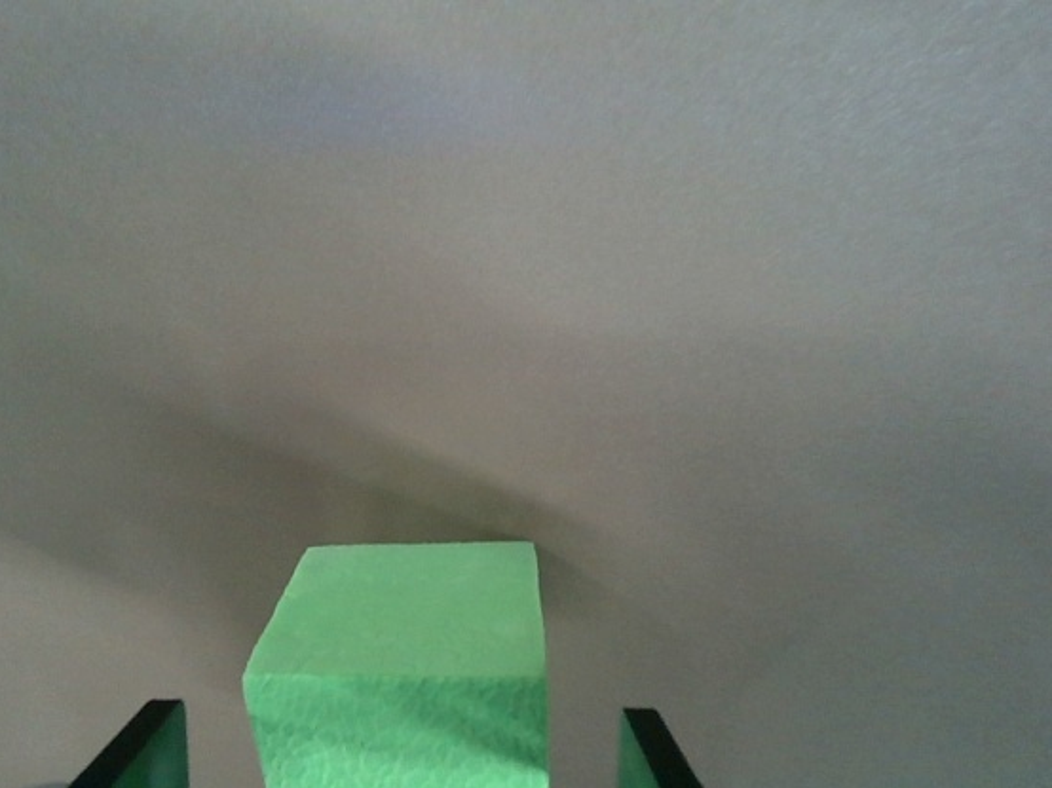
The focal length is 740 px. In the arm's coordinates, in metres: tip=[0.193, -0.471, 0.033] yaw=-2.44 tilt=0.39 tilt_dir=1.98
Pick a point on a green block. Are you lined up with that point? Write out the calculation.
Green block: at (409, 743)
Going straight down, the gripper lands at: (404, 742)
Error right in the image ≈ 0.005 m
Error up in the image ≈ 0.020 m
Image right, in the arm's axes = (cos(yaw), sin(yaw)) = (cos(-2.44), sin(-2.44)) = (-0.764, -0.645)
Image up, in the arm's axes = (-sin(yaw), cos(yaw)) = (0.645, -0.764)
Move = error right * image right + error up * image up = 0.005 * (-0.764, -0.645) + 0.020 * (0.645, -0.764) = (0.009, -0.019) m
New position = tip + move = (0.193, -0.471) + (0.009, -0.019) = (0.202, -0.490) m
Distance to move = sqrt(0.009^2 + (-0.019)^2) = 0.021 m
Lined up (within 0.02 m)? 0.021 >= 0.02, so no
